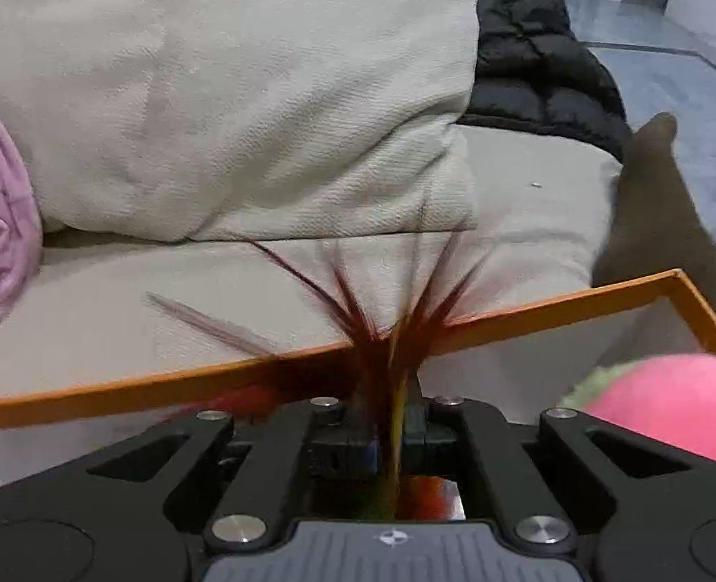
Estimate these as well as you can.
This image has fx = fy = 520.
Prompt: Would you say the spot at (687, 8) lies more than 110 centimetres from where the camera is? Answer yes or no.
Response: Yes.

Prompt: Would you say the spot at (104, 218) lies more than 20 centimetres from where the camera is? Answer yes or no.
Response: Yes.

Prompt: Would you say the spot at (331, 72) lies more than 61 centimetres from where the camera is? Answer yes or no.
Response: No.

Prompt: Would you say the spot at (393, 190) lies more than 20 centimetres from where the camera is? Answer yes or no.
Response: Yes.

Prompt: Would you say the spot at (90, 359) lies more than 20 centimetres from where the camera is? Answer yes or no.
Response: Yes.

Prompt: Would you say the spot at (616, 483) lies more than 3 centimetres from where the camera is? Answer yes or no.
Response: Yes.

